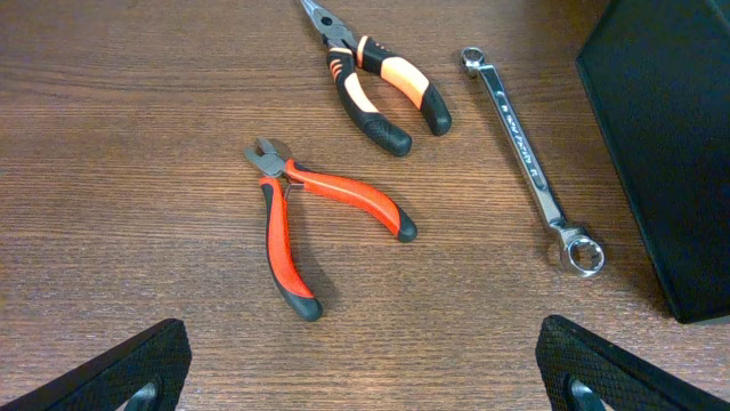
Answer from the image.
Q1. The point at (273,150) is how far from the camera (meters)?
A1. ~0.215 meters

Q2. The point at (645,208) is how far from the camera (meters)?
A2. ~0.194 meters

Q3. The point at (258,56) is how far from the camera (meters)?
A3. ~0.265 meters

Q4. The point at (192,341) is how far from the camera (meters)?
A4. ~0.176 meters

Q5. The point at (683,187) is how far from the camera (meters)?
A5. ~0.168 meters

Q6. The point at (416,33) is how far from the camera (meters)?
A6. ~0.274 meters

